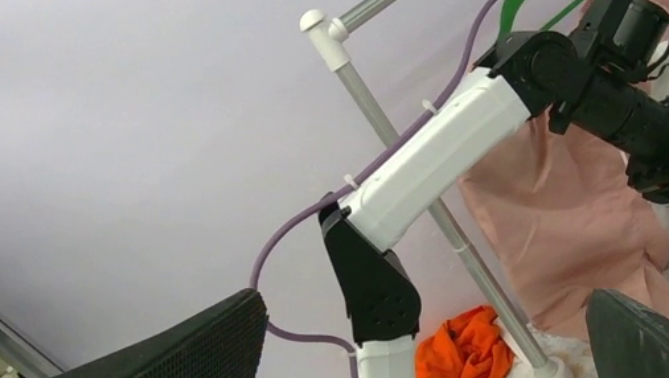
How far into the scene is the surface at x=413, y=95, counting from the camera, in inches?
33.4 in
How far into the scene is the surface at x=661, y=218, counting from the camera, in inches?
22.0 in
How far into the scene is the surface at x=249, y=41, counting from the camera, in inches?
31.9 in
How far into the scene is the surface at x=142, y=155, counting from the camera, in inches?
31.8 in
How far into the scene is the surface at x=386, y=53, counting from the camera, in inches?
32.9 in
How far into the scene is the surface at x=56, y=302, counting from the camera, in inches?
32.0 in
